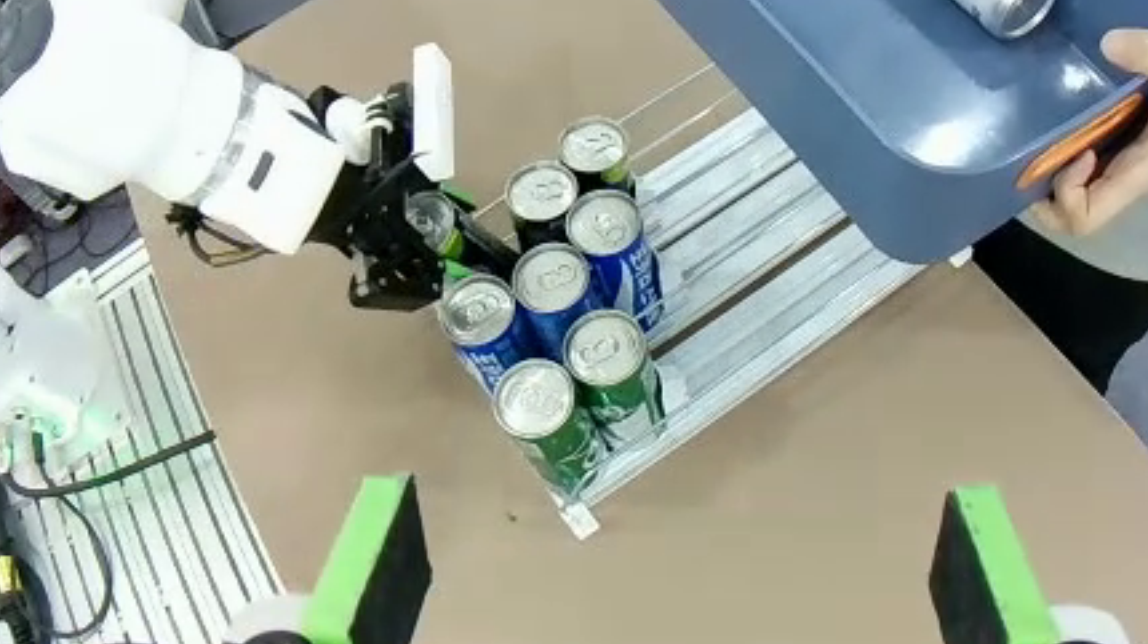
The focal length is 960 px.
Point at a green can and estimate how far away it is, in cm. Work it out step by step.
Position in the image: (537, 412)
Edges: (522, 448), (578, 403)
Apparent span = sqrt((578 - 522)^2 + (448 - 403)^2) = 72 px
Physical span ≈ 4.5 cm
Distance = focal length * physical span / apparent span = 960 * 4.5 / 72 = 60.0 cm
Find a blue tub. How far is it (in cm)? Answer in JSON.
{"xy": [927, 121], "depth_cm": 53.0}
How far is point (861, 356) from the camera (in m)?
0.720
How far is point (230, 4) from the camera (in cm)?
231.7
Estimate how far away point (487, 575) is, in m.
0.667
